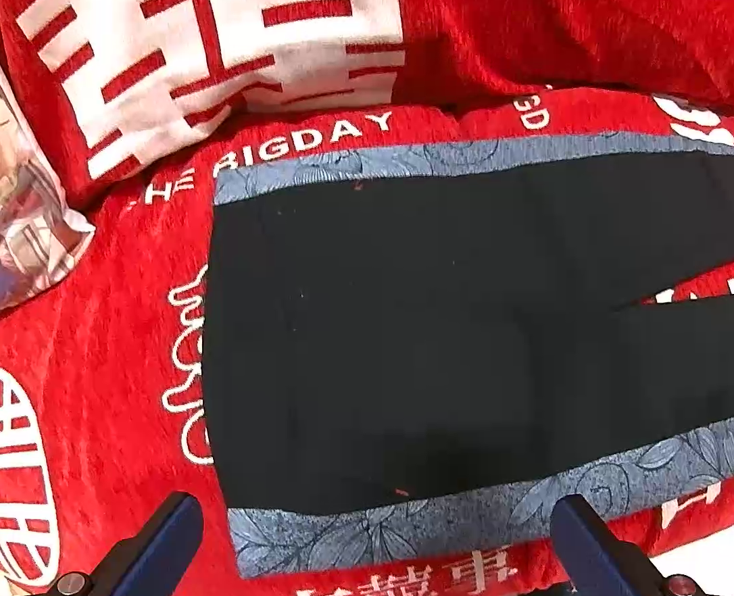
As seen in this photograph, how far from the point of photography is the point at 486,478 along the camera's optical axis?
0.895ft

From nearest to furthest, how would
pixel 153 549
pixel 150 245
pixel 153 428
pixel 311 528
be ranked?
pixel 153 549, pixel 311 528, pixel 153 428, pixel 150 245

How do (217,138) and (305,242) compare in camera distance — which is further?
(217,138)

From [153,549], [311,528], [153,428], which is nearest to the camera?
[153,549]

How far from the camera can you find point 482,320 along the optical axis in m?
0.315

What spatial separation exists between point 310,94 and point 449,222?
206 mm

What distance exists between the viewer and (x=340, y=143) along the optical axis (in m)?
0.420

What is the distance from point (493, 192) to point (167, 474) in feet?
1.255

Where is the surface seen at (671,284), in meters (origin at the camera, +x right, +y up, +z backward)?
(0.280, 0.026, -0.314)

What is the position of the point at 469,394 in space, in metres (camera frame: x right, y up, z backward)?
(0.075, -0.069, -0.293)

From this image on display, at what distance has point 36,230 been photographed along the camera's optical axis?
33.7 centimetres

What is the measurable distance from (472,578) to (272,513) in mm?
178

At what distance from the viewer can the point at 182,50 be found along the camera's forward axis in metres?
0.325

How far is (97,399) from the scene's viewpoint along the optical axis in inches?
12.84

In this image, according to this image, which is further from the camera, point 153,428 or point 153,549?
point 153,428

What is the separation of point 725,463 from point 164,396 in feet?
1.664

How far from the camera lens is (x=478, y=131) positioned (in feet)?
1.438

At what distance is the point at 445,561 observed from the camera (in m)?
0.281

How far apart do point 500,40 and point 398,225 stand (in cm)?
25.1

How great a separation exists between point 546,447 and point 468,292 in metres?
0.134

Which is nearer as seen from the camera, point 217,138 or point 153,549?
point 153,549

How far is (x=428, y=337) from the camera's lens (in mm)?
311

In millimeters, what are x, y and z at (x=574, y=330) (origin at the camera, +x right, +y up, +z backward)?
(166, -21, -306)
